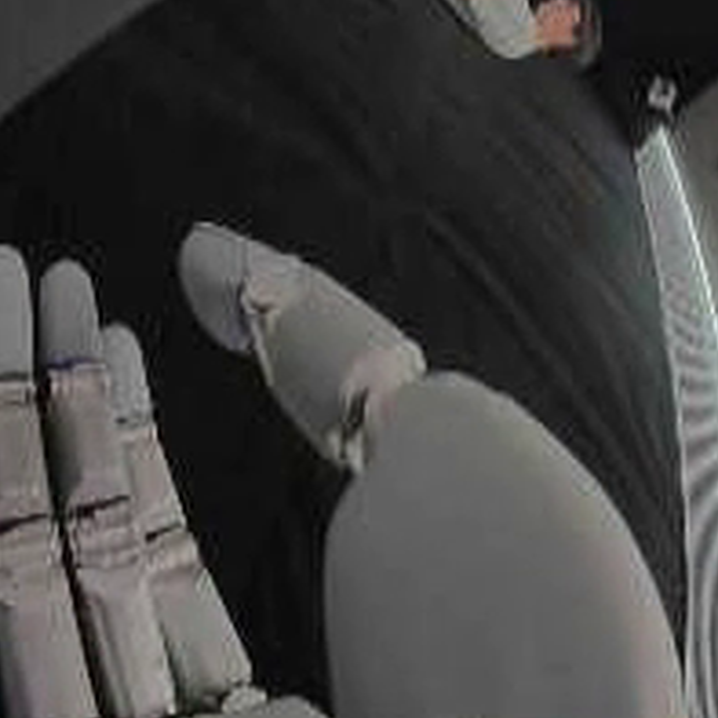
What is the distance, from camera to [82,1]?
297mm

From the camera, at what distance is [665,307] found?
2.158 meters

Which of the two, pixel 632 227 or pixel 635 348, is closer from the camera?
pixel 635 348

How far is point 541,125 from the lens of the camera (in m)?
1.934

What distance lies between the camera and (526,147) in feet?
5.693

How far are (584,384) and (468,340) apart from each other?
517 mm

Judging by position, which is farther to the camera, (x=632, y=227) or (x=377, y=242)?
(x=632, y=227)

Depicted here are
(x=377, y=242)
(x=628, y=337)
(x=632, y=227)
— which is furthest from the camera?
(x=632, y=227)

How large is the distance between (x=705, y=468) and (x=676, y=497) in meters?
0.148

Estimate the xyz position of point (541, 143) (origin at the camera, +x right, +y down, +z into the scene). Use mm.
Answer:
(733, -680, 1845)

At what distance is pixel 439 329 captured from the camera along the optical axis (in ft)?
3.487

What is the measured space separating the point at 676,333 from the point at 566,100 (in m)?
1.057

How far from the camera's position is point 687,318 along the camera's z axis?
2021 mm

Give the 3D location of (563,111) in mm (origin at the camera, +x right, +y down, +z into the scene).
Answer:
(1007, -959, 2212)

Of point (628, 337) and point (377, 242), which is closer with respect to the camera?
point (377, 242)

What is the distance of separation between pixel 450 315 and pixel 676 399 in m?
1.359

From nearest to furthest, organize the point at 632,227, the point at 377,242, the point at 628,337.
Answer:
the point at 377,242, the point at 628,337, the point at 632,227

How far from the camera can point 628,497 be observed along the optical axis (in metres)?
1.354

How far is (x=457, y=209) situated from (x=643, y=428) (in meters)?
0.927

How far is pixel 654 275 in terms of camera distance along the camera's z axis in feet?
7.379

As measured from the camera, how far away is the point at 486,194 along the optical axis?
55.31 inches

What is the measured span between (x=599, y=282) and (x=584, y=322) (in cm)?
28.1

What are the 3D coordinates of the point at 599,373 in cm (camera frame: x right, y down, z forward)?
(76.8, 2.5, 148.4)
